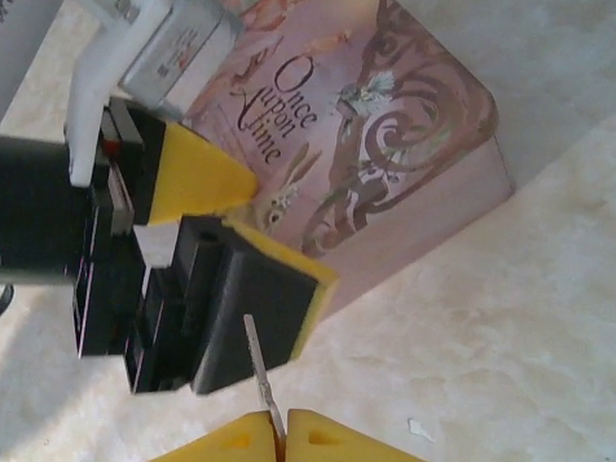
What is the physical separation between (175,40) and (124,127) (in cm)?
6.2

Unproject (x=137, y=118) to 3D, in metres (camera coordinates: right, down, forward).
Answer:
(-0.081, -0.054, 0.239)

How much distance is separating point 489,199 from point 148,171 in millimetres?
189

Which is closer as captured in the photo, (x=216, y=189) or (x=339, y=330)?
(x=216, y=189)

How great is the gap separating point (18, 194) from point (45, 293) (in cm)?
36.5

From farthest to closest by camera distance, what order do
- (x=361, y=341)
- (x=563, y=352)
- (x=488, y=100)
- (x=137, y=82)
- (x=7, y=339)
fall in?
(x=7, y=339)
(x=361, y=341)
(x=563, y=352)
(x=488, y=100)
(x=137, y=82)

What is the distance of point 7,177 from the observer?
0.548 feet

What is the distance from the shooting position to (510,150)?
12.59 inches

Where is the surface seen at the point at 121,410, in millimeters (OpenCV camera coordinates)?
(-146, 141, 383)

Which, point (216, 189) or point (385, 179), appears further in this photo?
point (216, 189)

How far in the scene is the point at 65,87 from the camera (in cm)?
63.0

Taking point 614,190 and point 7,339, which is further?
point 7,339

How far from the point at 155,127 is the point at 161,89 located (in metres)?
0.076

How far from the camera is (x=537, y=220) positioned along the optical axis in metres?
0.296

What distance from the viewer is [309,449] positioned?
75 mm

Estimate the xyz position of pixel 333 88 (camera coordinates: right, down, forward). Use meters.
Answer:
(0.014, -0.078, 0.285)

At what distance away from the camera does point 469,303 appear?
0.967 ft

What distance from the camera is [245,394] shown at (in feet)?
1.112

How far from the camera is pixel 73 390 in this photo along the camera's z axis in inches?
16.40

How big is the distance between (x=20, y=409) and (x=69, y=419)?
71mm

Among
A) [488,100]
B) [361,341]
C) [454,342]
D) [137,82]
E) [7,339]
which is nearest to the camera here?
[137,82]

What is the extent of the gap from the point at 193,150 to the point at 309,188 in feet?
0.207

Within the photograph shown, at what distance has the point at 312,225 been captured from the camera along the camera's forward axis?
26.1 cm
